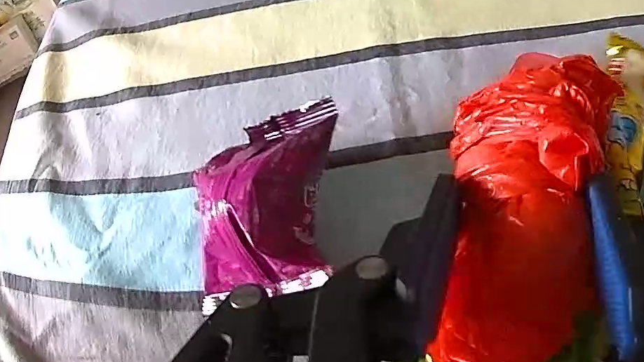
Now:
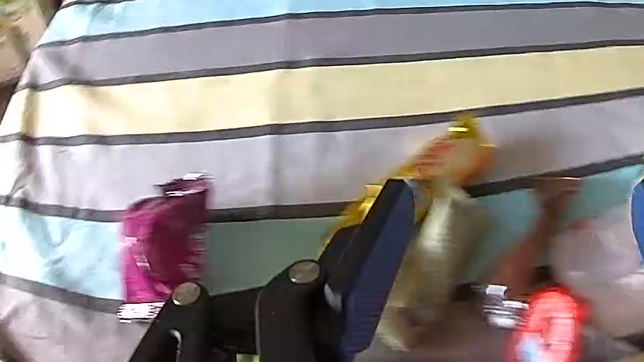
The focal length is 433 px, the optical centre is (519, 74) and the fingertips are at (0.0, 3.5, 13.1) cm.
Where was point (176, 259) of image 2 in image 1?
[286, 222]
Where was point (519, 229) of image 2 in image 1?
out of view
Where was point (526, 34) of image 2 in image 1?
out of view
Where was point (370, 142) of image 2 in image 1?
[507, 57]
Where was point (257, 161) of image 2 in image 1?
[367, 89]
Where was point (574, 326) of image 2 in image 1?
out of view
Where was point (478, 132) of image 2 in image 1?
[629, 37]
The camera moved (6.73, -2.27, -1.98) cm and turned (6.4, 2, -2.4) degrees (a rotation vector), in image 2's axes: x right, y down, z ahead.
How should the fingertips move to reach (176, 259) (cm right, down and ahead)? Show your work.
In image 1: (286, 222)
Lens distortion: too large to triangulate
Depth by eye ≈ 12.5 cm
Right of the camera ≈ -14.3 cm
Down from the camera ≈ 7.8 cm
Offset = (right, down, depth) - fingertips = (-14.3, 7.8, 12.5) - (0.0, 3.5, 13.1) = (-14.3, 4.3, -0.6) cm
Between the fingers? no
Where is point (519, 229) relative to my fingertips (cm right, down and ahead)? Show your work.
In image 1: out of view, so can't triangulate
Depth by eye ≈ 20.7 cm
Right of the camera ≈ 0.0 cm
Down from the camera ≈ 7.7 cm
Offset = (right, down, depth) - fingertips = (0.0, 7.7, 20.7) - (0.0, 3.5, 13.1) = (0.0, 4.2, 7.6) cm
Between the fingers? no
